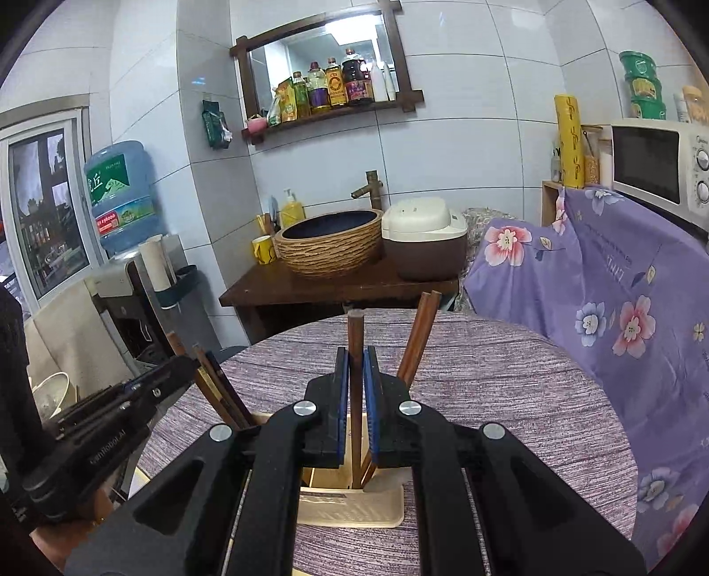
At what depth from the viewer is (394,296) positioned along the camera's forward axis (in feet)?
2.469

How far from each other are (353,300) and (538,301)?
521mm

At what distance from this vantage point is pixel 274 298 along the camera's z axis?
83.9cm

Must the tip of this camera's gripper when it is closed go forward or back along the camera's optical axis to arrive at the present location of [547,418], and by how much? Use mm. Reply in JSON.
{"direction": "forward", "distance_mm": 150}

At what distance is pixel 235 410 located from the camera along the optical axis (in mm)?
204

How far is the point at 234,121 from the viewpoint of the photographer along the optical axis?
95.2cm

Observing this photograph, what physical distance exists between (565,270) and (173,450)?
1.016m

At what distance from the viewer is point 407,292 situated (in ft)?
2.423

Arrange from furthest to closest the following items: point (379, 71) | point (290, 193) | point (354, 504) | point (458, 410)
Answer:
point (290, 193), point (379, 71), point (458, 410), point (354, 504)

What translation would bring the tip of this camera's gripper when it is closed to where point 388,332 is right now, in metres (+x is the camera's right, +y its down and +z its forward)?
(0.066, 0.057, 0.417)

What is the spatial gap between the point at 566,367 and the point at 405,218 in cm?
49.1

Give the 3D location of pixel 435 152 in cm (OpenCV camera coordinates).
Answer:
(32.2, -53.5, 96.5)

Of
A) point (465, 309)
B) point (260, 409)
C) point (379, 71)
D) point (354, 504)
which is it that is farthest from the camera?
point (379, 71)

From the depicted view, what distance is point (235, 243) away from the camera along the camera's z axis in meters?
1.004

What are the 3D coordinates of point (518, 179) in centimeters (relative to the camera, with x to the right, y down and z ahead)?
(68.7, -45.2, 93.7)

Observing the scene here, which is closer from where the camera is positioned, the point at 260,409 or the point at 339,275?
the point at 260,409

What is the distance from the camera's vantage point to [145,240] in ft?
2.324

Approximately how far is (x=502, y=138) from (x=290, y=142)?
0.892m

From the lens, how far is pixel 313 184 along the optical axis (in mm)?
1111

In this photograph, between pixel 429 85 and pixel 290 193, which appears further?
pixel 290 193

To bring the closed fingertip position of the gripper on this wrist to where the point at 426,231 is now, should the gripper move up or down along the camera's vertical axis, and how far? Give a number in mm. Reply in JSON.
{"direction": "up", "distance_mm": 169}

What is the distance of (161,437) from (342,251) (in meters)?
0.659

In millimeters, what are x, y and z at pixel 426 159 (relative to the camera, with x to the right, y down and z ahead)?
(287, -510, 985)

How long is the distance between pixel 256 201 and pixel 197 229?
374 mm

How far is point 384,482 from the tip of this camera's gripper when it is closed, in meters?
0.090

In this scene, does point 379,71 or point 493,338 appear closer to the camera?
point 493,338

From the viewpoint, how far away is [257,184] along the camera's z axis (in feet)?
3.764
